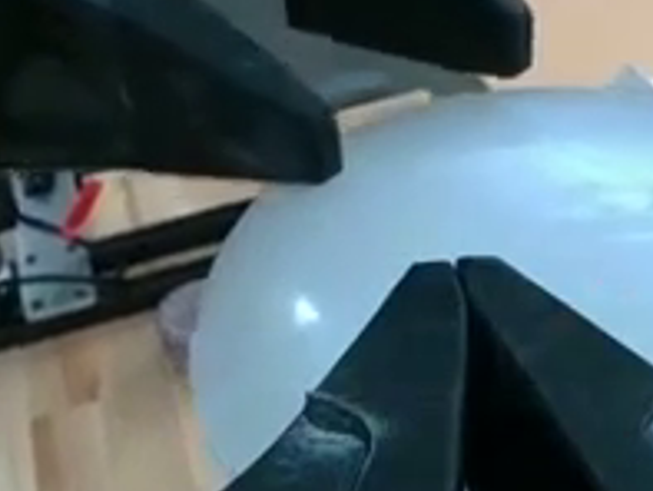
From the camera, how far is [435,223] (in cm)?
14.7

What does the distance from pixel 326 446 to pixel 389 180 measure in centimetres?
8.5

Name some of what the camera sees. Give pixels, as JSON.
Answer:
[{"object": "globe", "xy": [329, 333]}]

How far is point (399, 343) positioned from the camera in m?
0.09

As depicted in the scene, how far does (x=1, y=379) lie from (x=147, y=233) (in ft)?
0.48

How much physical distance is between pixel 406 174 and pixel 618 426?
8.3 cm

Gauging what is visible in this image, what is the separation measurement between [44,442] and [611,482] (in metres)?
0.68

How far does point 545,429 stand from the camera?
0.08m

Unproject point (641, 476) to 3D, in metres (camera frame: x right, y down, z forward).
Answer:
(0.019, 0.014, 0.066)

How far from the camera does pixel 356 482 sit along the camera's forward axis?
0.216 feet

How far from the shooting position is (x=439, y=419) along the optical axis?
0.243 feet

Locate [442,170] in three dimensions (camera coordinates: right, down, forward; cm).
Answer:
(1.6, -1.1, 15.2)

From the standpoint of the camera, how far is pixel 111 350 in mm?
771

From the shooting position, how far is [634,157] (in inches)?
5.88

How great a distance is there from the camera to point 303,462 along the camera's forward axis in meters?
0.07
